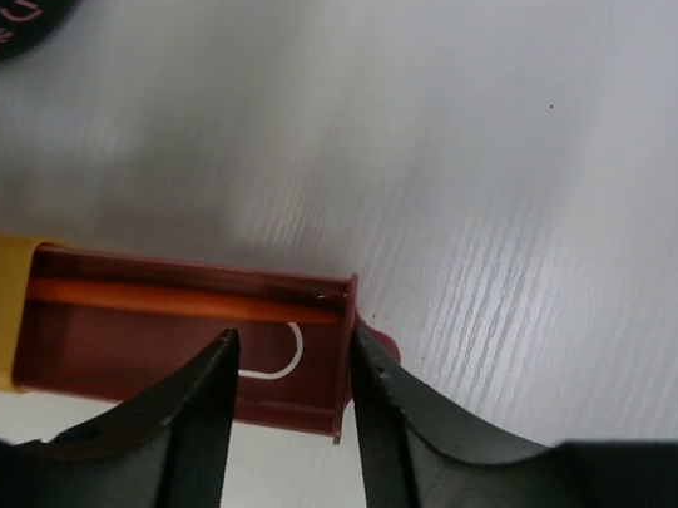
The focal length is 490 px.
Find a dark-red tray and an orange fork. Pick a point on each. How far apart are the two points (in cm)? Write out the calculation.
Dark-red tray: pixel (156, 355), depth ≈ 16.0 cm
Orange fork: pixel (156, 295), depth ≈ 15.6 cm
Gap across the image ≈ 2.0 cm
Depth gap = 16.0 - 15.6 = 0.4 cm
Straight-line distance = sqrt(gap across the image^2 + depth gap^2) = sqrt(2.0^2 + 0.4^2) = 2.0 cm
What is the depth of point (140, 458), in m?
0.06
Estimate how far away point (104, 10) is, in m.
0.19
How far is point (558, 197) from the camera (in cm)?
17.7
